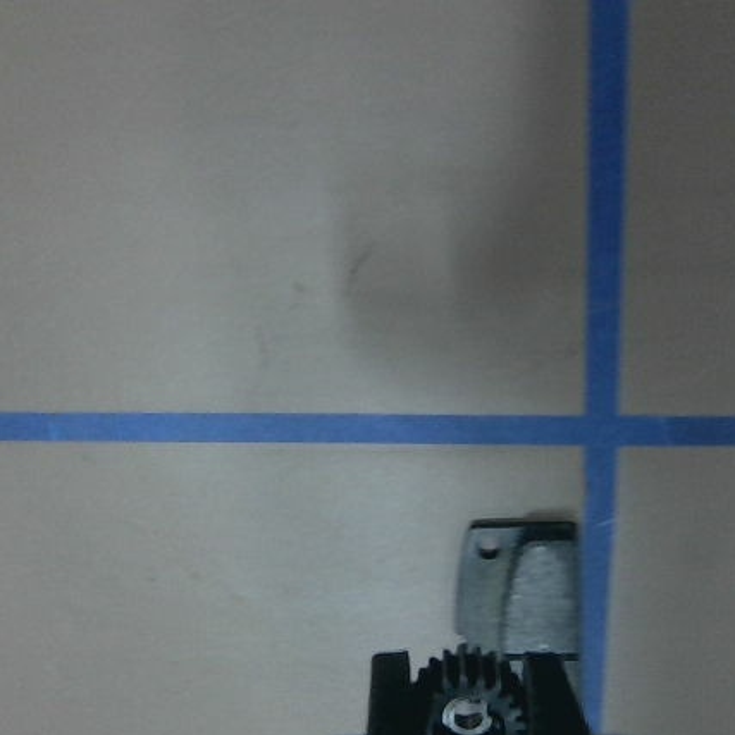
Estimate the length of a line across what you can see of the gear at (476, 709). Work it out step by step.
Real size: about 1.7 cm
Edges: (429, 715), (521, 705)
Size in the image = sqrt((521 - 429)^2 + (715 - 705)^2) = 93 px
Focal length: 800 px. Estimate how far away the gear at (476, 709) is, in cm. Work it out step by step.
Depth = focal length * real size / size in the image = 800 * 1.7 / 93 = 14.6 cm
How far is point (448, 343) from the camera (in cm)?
23.5
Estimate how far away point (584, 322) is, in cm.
23.0
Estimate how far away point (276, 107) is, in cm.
21.4
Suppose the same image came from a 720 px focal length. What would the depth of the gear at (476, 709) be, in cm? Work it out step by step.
Depth = focal length * real size / size in the image = 720 * 1.7 / 93 = 13.2 cm
